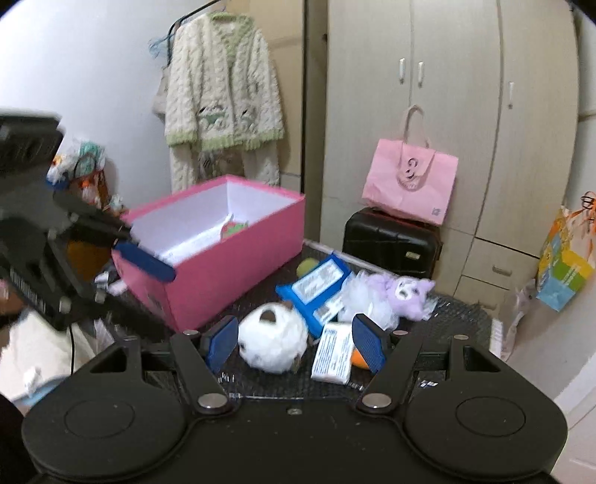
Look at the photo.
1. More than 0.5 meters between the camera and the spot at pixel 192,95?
Yes.
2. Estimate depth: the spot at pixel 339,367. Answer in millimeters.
279 millimeters.
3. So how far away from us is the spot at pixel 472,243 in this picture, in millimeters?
956 millimeters.
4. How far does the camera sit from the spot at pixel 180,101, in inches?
33.7 inches.
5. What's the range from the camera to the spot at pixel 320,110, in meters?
1.061 meters.
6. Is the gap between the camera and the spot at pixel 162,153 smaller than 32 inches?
No.
